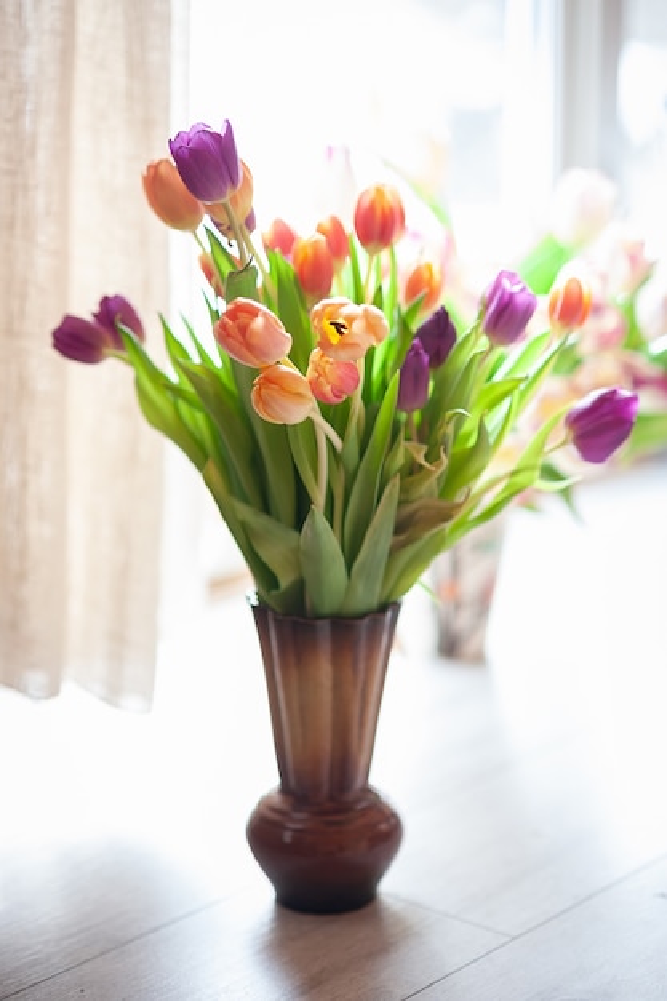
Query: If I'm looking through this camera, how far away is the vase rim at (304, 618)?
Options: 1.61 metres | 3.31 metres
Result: 1.61 metres
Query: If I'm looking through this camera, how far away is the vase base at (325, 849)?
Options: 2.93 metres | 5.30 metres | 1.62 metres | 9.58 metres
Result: 1.62 metres
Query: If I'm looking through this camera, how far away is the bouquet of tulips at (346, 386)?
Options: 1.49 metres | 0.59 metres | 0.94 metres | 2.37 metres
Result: 1.49 metres
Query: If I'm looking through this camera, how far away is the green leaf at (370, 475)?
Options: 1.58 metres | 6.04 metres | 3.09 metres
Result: 1.58 metres
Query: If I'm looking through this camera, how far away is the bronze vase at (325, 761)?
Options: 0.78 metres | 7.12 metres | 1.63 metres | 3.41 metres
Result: 1.63 metres
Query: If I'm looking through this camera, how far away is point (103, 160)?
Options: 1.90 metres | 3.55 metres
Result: 1.90 metres
